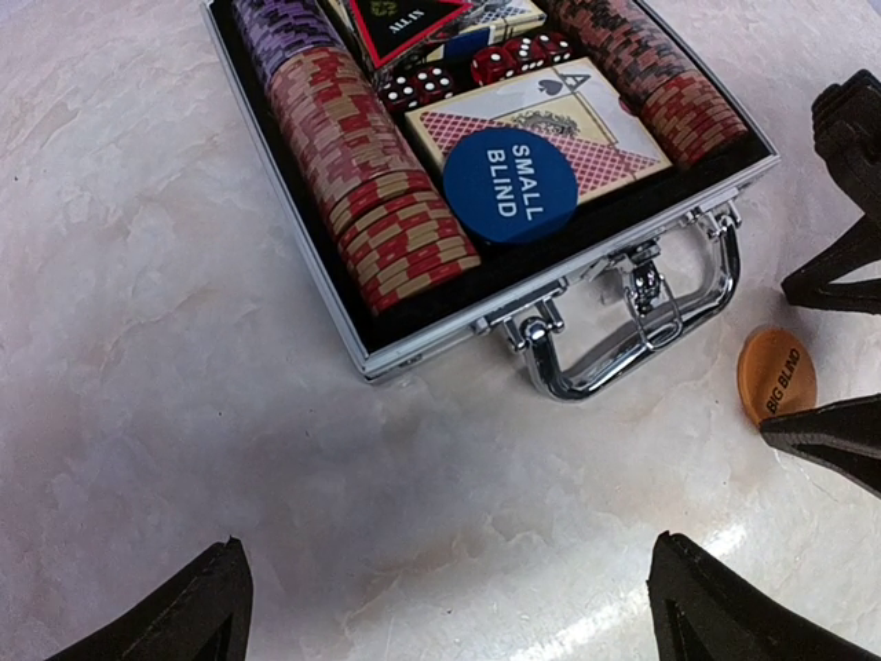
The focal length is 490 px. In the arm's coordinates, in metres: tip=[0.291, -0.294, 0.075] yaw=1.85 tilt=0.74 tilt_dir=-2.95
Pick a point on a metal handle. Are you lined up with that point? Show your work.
Metal handle: at (635, 343)
Spot straight below the gripper: (431, 532)
Error right in the picture ≈ 0.075 m
Error up in the picture ≈ 0.064 m
Picture right, in the arm's axes = (cos(yaw), sin(yaw)) = (cos(1.85), sin(1.85)) = (-0.276, 0.961)
Picture up, in the arm's axes = (-sin(yaw), cos(yaw)) = (-0.961, -0.276)
Move = error right × picture right + error up × picture up = 0.075 × (-0.276, 0.961) + 0.064 × (-0.961, -0.276) = (-0.082, 0.054) m
New position = tip + move = (0.291, -0.294) + (-0.082, 0.054) = (0.209, -0.240) m
Length of the move = √((-0.082)² + 0.054²) = 0.098 m
Lined up (within 0.02 m)? 0.098 ≥ 0.02, so no
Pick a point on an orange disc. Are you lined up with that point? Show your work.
Orange disc: at (775, 368)
Spot straight below the gripper: (431, 532)
Error right in the picture ≈ 0.152 m
Error up in the picture ≈ 0.053 m
Picture right, in the arm's axes = (cos(yaw), sin(yaw)) = (cos(1.85), sin(1.85)) = (-0.276, 0.961)
Picture up, in the arm's axes = (-sin(yaw), cos(yaw)) = (-0.961, -0.276)
Move = error right × picture right + error up × picture up = 0.152 × (-0.276, 0.961) + 0.053 × (-0.961, -0.276) = (-0.093, 0.131) m
New position = tip + move = (0.291, -0.294) + (-0.093, 0.131) = (0.198, -0.163) m
Length of the move = √((-0.093)² + 0.131²) = 0.161 m
Lined up (within 0.02 m)? 0.161 ≥ 0.02, so no
